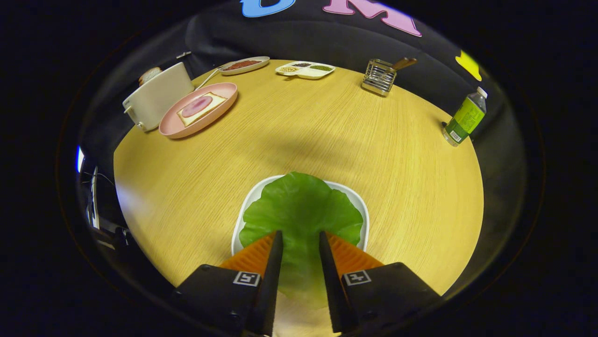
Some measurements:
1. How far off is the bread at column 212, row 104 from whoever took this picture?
25.1cm
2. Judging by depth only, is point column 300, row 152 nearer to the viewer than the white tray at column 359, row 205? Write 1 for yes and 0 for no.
0
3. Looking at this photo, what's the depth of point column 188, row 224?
16.0cm
